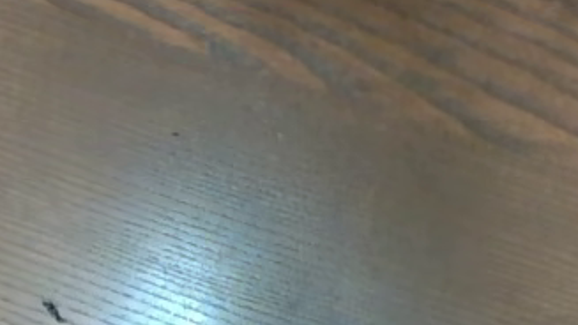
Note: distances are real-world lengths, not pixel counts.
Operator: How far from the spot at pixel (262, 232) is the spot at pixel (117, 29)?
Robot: roughly 4.7 inches
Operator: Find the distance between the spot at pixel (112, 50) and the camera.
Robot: Roughly 10.9 inches from the viewpoint.
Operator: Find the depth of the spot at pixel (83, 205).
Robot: It's about 11.2 inches away.
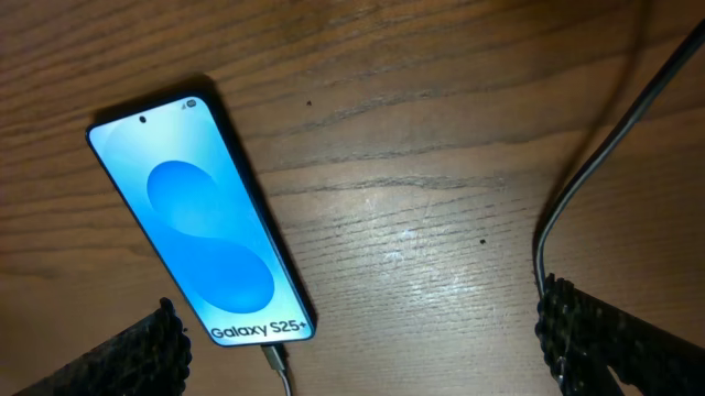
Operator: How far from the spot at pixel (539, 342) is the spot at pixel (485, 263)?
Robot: roughly 4.2 inches
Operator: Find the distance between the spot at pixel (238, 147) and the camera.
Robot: Roughly 7.0 inches from the viewpoint.
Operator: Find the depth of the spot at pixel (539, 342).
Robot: It's about 3.4 inches away.
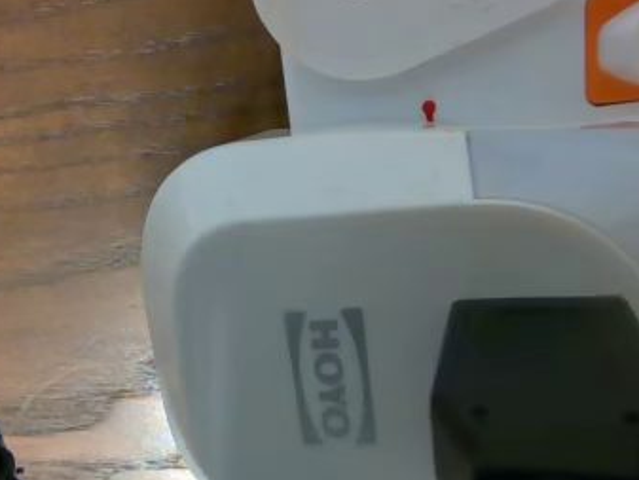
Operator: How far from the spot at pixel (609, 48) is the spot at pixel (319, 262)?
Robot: roughly 2.0 inches
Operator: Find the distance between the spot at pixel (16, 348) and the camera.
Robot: Roughly 5.6 inches from the viewpoint.
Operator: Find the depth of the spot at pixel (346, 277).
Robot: It's about 2.5 inches away.
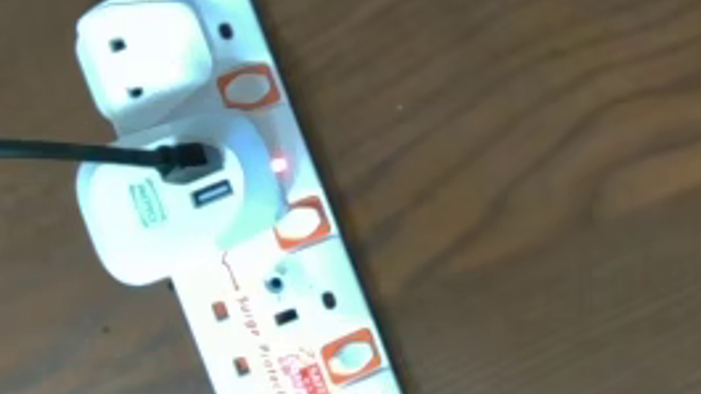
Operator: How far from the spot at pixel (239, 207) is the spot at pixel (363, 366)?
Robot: roughly 3.2 inches
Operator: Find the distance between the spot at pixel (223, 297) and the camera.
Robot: Roughly 12.6 inches from the viewpoint.
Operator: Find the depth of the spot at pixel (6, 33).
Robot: It's about 13.7 inches away.
